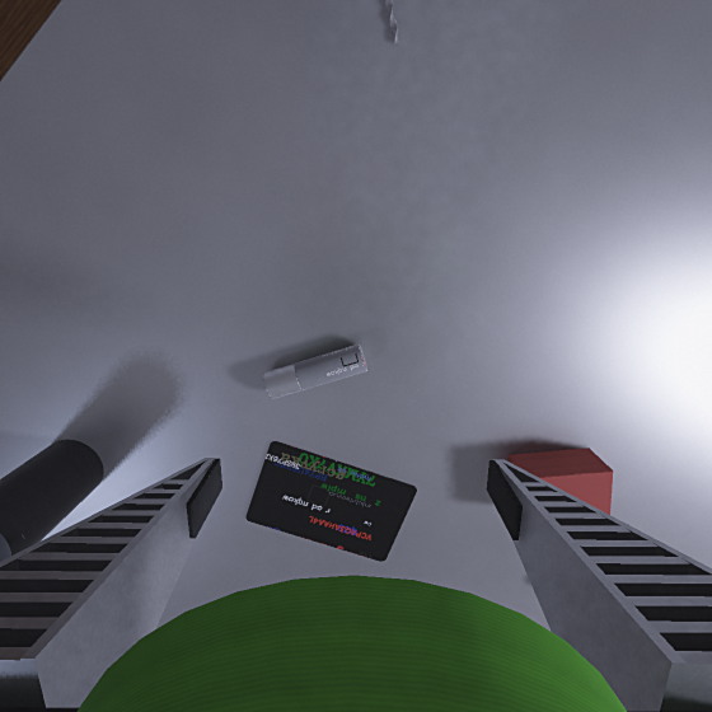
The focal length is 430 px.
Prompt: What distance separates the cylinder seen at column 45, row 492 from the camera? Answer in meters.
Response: 0.199 meters

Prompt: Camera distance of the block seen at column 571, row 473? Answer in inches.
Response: 8.3 inches

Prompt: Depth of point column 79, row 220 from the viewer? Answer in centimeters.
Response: 20.3 centimeters

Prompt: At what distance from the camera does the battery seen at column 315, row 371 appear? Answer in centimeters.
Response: 20.7 centimeters

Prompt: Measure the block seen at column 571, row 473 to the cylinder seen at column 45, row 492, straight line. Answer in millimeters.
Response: 251 millimeters

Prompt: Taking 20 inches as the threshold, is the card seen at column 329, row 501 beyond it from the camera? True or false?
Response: false

